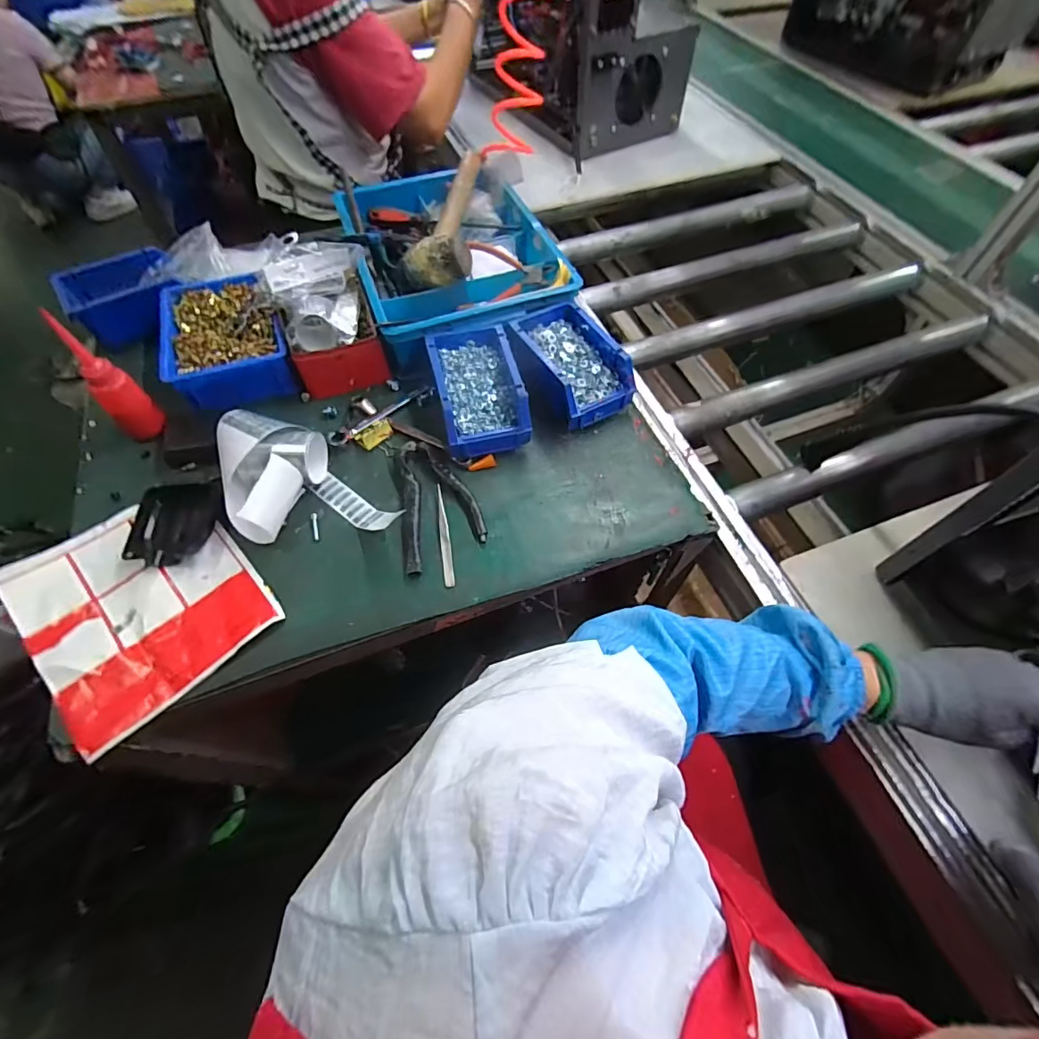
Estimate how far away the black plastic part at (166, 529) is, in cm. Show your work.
Opposite edges: (134, 517), (222, 517)
Actual size across the line of sight: about 9.9 cm
Size in the image = 222 - 134 = 88 px
Focal length: about 500 px
Distance from the camera = focal length * actual size / size in the image = 500 * 9.9 / 88 = 56.2 cm
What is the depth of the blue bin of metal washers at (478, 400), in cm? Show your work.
Opposite edges: (467, 328), (494, 455)
Actual size across the line of sight: about 16.3 cm
Size in the image = sqrt((494 - 467)^2 + (455 - 328)^2) = 130 px
Distance from the camera = focal length * actual size / size in the image = 500 * 16.3 / 130 = 62.7 cm
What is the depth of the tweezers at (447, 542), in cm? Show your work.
Opposite edges: (437, 486), (450, 588)
Actual size across the line of sight: about 11.5 cm
Size in the image = sqrt((450 - 437)^2 + (588 - 486)^2) = 103 px
Distance from the camera = focal length * actual size / size in the image = 500 * 11.5 / 103 = 55.8 cm
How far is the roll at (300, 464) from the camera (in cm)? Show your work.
Opposite edges: (225, 512), (402, 512)
Actual size across the line of sight: about 19.9 cm
Size in the image = 402 - 225 = 177 px
Distance from the camera = focal length * actual size / size in the image = 500 * 19.9 / 177 = 56.2 cm
